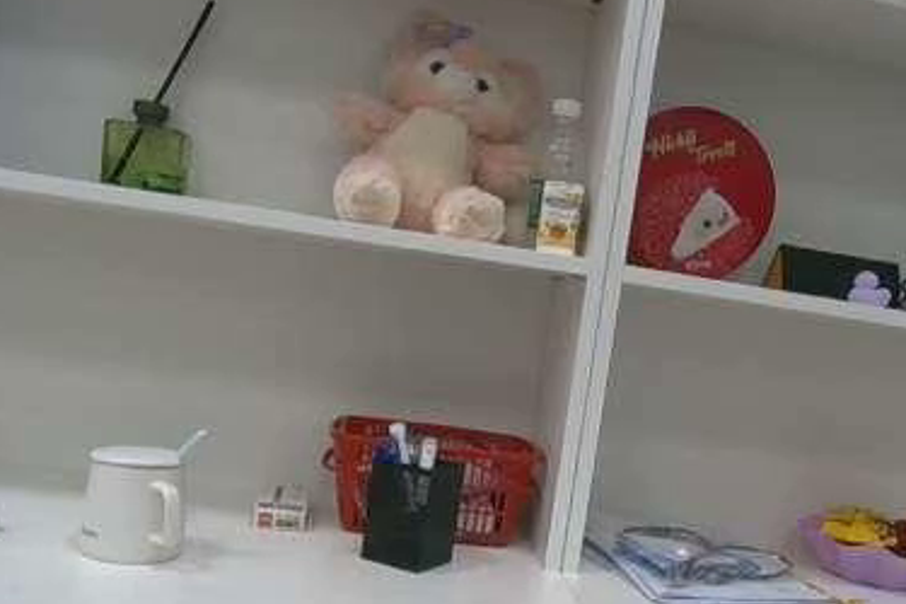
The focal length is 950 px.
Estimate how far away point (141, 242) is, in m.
1.17
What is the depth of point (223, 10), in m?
1.14
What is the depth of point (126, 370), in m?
1.19
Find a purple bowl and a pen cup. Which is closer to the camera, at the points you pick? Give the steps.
Purple bowl: pixel (858, 564), depth ≈ 118.9 cm
Pen cup: pixel (411, 503), depth ≈ 97.8 cm
Comparison: 97.8 < 118.9
Closer: pen cup
